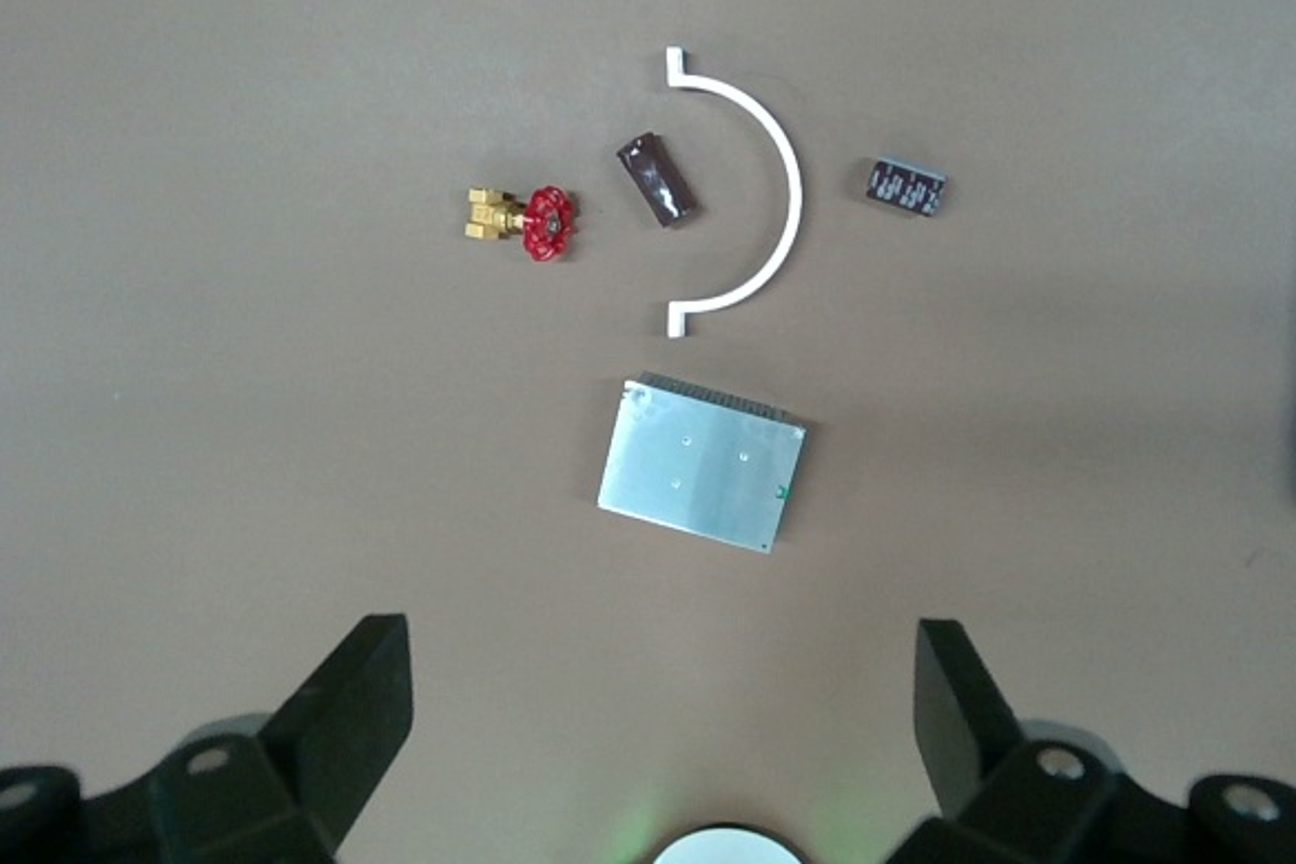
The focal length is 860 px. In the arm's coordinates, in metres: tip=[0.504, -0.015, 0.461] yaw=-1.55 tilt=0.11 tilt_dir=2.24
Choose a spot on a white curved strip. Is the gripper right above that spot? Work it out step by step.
White curved strip: pixel (681, 309)
Where the gripper would land: (758, 327)
Error right in the picture ≈ -0.053 m
Error up in the picture ≈ 0.017 m
Picture right, in the arm's axes = (cos(yaw), sin(yaw)) = (cos(-1.55), sin(-1.55)) = (0.021, -1.000)
Picture up, in the arm's axes = (-sin(yaw), cos(yaw)) = (1.000, 0.021)
Move = error right × picture right + error up × picture up = -0.053 × (0.021, -1.000) + 0.017 × (1.000, 0.021) = (0.016, 0.053) m
New position = tip + move = (0.504, -0.015) + (0.016, 0.053) = (0.520, 0.038) m
Length of the move = √(0.016² + 0.053²) = 0.055 m
Lined up (within 0.02 m)? 0.055 ≥ 0.02, so no
